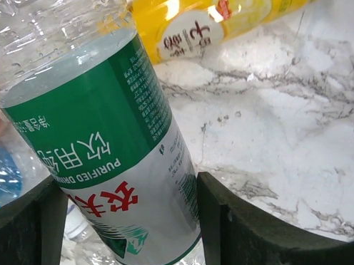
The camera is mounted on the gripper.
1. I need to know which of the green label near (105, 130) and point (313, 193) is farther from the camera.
Point (313, 193) is further away.
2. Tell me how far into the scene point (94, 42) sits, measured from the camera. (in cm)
I'd estimate 9.7 cm.
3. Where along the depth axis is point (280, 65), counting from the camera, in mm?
The camera is 307 mm from point (280, 65).
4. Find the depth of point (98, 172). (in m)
Approximately 0.111 m.
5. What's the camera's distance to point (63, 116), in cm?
Around 9.8 cm.
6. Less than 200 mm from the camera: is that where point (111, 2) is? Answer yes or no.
yes
